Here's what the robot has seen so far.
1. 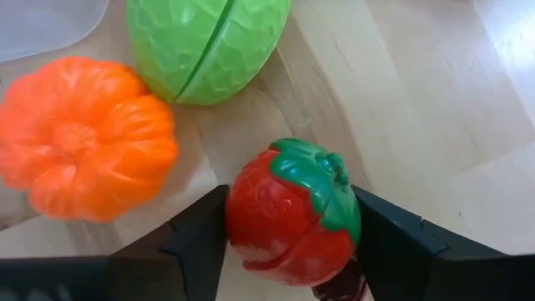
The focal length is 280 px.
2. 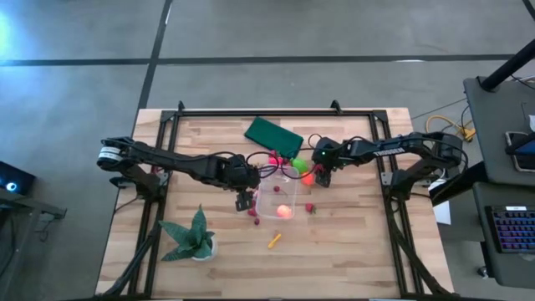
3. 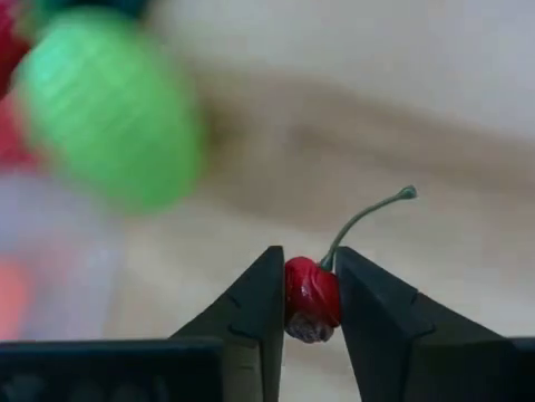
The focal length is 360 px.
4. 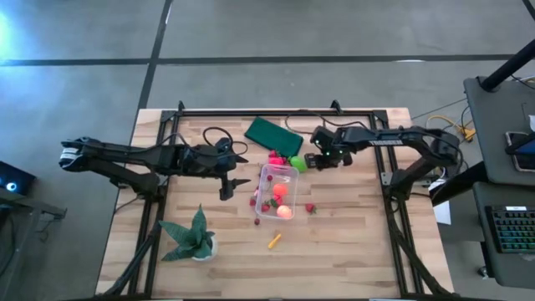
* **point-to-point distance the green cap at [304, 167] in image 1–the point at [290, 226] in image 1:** 16 mm.
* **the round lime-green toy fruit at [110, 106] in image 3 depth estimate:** 107 mm.
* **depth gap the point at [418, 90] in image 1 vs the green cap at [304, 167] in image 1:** 40 mm.
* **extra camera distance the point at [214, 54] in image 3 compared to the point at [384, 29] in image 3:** 20 mm.
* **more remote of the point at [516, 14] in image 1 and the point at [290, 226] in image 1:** The point at [516, 14] in image 1.
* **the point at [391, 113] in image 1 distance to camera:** 115 mm.
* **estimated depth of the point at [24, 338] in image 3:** 224 mm.
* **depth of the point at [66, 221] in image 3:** 184 mm.
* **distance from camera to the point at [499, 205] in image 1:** 113 mm.
